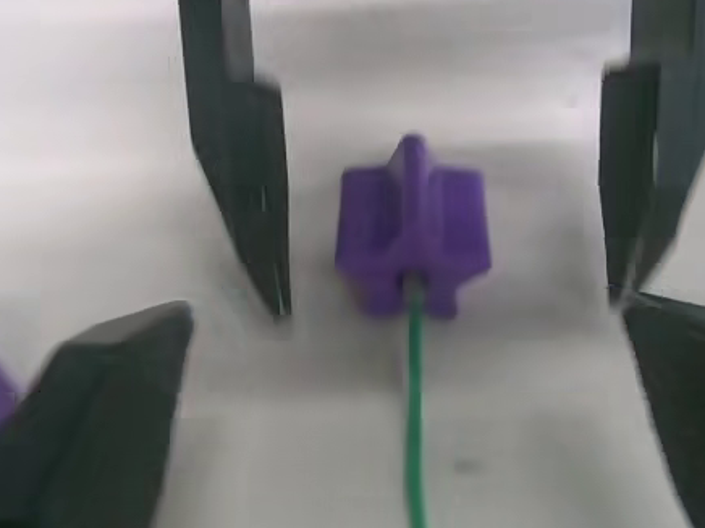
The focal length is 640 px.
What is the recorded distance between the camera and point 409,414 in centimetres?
13.0

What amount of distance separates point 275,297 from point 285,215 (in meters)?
0.02

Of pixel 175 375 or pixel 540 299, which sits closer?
pixel 175 375

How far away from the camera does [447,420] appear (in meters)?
0.13

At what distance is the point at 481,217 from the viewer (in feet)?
0.45

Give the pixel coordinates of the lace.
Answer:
[414,490]

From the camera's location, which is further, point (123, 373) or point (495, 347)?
point (495, 347)

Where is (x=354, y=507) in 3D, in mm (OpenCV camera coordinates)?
(0, 45, 118)

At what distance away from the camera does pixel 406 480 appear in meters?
0.12

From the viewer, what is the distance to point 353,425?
0.13 meters

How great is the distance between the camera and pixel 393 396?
0.13 meters

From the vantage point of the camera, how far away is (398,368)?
0.14m

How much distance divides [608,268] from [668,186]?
22 millimetres

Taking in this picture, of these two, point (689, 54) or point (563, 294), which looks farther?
point (563, 294)

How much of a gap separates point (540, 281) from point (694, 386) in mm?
76

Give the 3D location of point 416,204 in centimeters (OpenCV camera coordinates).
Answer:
(1.3, -1.2, 12.9)

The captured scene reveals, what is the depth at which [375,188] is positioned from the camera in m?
0.14

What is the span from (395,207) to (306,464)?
0.06 meters
